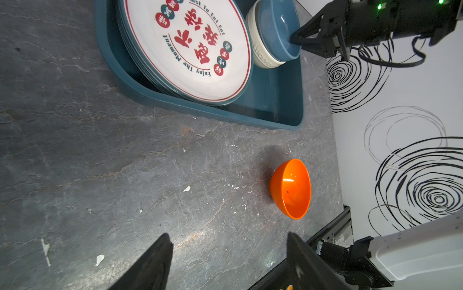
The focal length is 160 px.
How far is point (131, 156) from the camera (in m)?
0.203
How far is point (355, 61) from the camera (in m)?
0.641
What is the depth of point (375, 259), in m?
0.331
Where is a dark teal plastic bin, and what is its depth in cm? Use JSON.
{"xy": [269, 106], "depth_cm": 38.2}
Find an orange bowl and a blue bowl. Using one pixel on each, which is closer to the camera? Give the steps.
Orange bowl: pixel (290, 187), depth ≈ 37.8 cm
Blue bowl: pixel (280, 15), depth ≈ 31.8 cm
Compare the depths: 31.8 < 37.8
Closer to the camera: blue bowl
